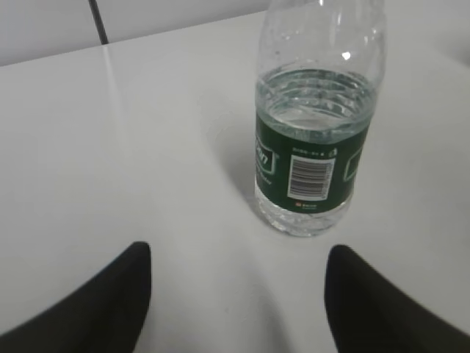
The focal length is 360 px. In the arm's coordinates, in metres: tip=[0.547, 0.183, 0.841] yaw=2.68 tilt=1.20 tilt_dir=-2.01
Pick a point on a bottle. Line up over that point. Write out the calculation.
Bottle: pixel (315, 146)
Where the gripper would land: (249, 351)
Gap right in the image ≈ 0.034 m
Gap up in the image ≈ 0.060 m
Image right, in the arm's axes = (cos(yaw), sin(yaw)) = (cos(2.68), sin(2.68)) = (-0.895, 0.445)
Image up, in the arm's axes = (-sin(yaw), cos(yaw)) = (-0.445, -0.895)
Move = gap right × image right + gap up × image up = 0.034 × (-0.895, 0.445) + 0.060 × (-0.445, -0.895) = (-0.057, -0.039) m
New position = tip + move = (0.547, 0.183) + (-0.057, -0.039) = (0.490, 0.144) m
Length of the move = √((-0.057)² + (-0.039)²) = 0.069 m
Lined up already (within 0.02 m)? 0.069 ≥ 0.02, so no
